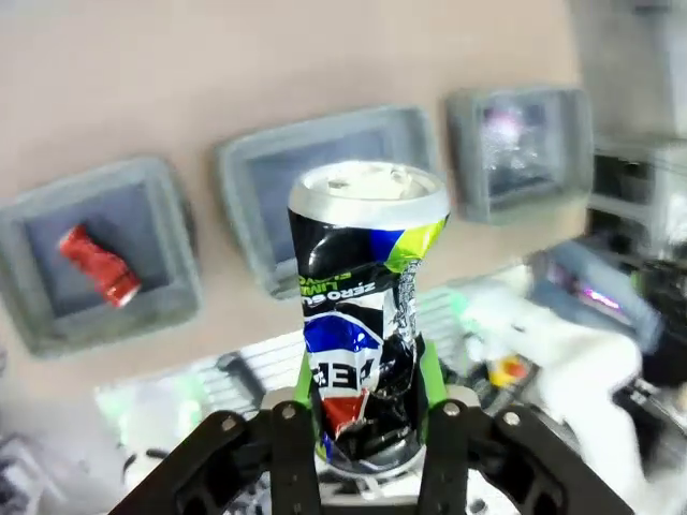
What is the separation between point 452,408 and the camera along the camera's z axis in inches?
4.16

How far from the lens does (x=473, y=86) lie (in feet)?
1.962

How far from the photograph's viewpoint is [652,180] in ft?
4.262

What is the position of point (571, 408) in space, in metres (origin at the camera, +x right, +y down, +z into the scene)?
(0.394, 0.254, 0.572)

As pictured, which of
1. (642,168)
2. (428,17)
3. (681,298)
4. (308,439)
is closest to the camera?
(308,439)

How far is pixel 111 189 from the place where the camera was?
44.9cm

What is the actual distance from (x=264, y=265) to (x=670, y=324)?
1540 mm

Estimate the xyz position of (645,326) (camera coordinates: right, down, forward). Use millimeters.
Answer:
(1202, 254, 1227)

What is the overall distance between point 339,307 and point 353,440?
0.051 m

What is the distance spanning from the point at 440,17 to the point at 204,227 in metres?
0.502

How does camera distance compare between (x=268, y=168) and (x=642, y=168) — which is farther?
(x=642, y=168)

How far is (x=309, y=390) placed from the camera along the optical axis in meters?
0.122

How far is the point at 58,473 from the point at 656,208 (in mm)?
3166

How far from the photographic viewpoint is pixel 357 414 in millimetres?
120

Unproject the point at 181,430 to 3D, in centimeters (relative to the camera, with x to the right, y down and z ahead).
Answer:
(-31.4, 31.8, 64.8)

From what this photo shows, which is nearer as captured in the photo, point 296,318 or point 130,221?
point 130,221

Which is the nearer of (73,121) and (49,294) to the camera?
(73,121)

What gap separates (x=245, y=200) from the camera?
1.687 ft

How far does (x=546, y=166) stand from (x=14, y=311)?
95.0cm

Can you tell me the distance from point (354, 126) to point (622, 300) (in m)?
1.441

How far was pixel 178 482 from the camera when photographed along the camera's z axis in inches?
3.25

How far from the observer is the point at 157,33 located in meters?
0.412

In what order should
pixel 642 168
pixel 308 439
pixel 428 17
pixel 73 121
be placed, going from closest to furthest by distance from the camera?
pixel 308 439 < pixel 73 121 < pixel 428 17 < pixel 642 168
